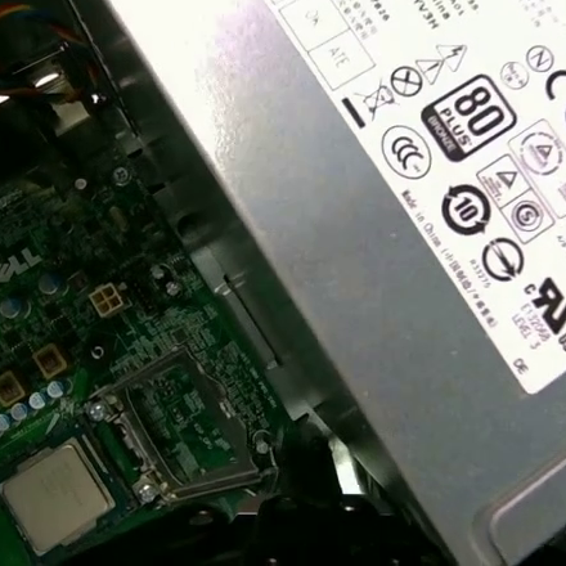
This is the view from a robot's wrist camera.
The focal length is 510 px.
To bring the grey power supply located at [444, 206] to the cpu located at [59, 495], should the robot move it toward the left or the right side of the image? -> left
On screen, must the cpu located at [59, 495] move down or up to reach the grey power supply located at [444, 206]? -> up
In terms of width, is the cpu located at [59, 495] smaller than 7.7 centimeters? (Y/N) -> Y
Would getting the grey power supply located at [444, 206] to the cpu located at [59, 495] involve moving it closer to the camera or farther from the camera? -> farther
